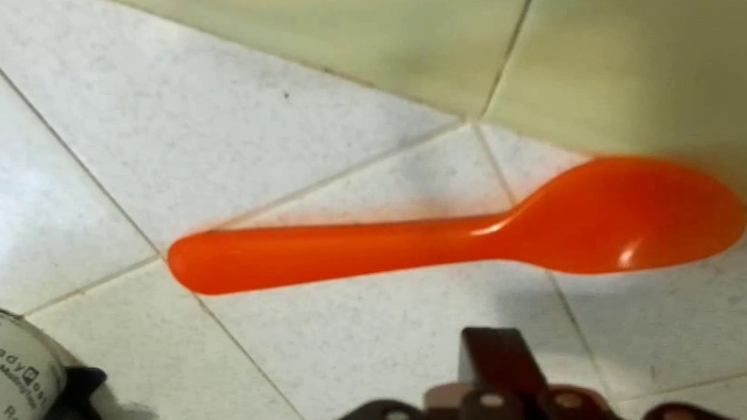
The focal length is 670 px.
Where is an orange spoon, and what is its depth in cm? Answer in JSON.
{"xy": [628, 215], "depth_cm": 16.5}
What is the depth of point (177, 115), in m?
0.180
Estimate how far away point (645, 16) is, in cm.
13.9
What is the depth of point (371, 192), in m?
0.183
